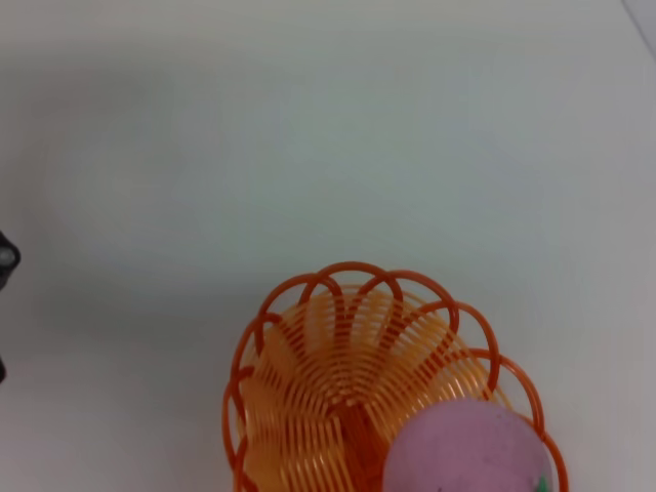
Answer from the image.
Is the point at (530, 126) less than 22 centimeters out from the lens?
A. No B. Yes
A
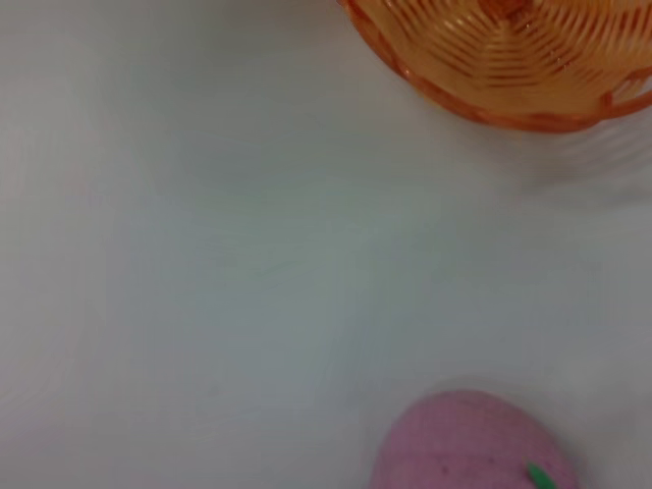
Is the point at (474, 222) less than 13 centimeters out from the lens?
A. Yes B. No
B
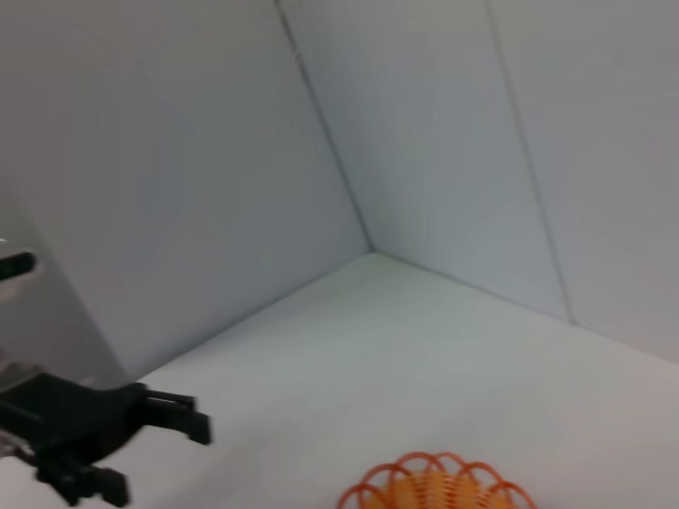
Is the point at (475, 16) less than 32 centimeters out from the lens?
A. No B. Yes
A
